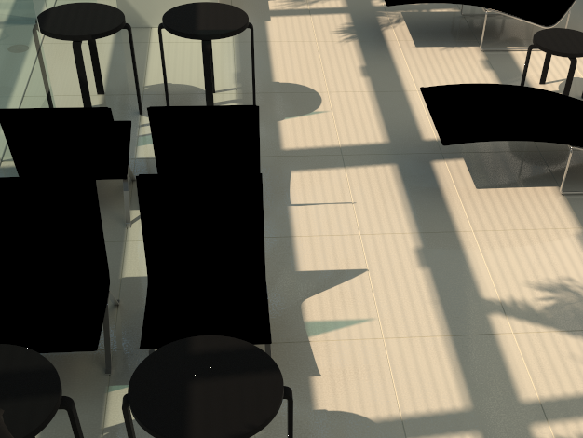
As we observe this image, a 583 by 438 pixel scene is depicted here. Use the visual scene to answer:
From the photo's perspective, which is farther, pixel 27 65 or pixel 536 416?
pixel 27 65

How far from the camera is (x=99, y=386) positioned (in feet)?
15.1

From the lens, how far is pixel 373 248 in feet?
19.0

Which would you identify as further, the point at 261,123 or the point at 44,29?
the point at 261,123

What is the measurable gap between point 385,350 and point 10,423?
233cm

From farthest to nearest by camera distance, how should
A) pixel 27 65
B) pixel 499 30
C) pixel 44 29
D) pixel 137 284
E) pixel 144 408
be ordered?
1. pixel 499 30
2. pixel 44 29
3. pixel 27 65
4. pixel 137 284
5. pixel 144 408

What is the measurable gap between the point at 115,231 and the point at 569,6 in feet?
16.8

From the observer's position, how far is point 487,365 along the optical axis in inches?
188

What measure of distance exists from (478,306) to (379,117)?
2628 mm

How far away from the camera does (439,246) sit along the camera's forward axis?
5811 millimetres

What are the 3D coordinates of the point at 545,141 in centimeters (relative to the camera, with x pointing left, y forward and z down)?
(-184, 615, -55)

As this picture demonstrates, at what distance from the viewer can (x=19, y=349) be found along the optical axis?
12.2 feet

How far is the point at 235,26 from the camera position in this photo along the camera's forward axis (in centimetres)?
693

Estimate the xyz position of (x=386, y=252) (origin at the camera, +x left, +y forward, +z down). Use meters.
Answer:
(-0.66, 5.75, 0.23)

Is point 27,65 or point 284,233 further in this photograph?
point 27,65

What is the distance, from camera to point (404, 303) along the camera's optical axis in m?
5.27

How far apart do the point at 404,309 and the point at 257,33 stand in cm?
454

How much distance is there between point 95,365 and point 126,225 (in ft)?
4.81

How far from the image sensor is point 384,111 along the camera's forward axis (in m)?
7.54

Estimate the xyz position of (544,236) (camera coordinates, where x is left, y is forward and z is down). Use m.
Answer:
(-1.82, 5.93, 0.12)

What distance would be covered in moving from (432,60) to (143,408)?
5.90 m

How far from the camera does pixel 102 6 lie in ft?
23.7

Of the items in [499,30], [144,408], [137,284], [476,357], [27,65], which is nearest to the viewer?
[144,408]
